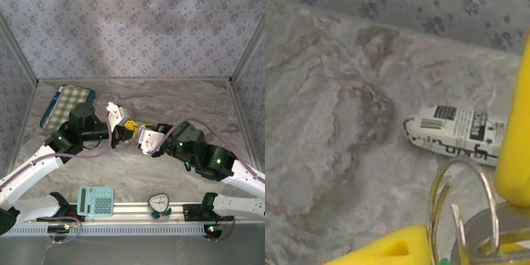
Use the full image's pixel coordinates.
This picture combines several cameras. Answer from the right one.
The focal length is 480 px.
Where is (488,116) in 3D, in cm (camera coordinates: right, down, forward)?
(10.4, -1.9, 54.1)

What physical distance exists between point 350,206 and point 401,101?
0.545 feet

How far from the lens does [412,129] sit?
1.749ft

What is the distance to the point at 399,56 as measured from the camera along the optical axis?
0.673 m

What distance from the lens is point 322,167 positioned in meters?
0.535

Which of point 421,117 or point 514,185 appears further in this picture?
point 421,117

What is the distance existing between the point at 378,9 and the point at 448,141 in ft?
1.196

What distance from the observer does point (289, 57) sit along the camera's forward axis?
0.662 meters

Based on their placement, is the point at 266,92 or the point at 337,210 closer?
the point at 337,210

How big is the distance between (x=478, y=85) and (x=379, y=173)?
197 millimetres

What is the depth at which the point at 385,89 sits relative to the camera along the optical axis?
2.047ft

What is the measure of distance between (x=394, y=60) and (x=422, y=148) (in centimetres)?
16.8

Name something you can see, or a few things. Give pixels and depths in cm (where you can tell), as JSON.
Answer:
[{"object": "wire keyring", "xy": [462, 198]}, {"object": "small white printed packet", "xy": [456, 129], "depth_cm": 52.5}]

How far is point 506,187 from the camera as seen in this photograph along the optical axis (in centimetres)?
8.1

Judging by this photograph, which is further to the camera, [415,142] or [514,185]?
[415,142]

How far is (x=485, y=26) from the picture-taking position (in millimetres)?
750

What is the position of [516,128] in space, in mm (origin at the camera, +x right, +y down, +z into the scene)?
(21, -1, 85)

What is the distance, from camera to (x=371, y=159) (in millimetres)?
543
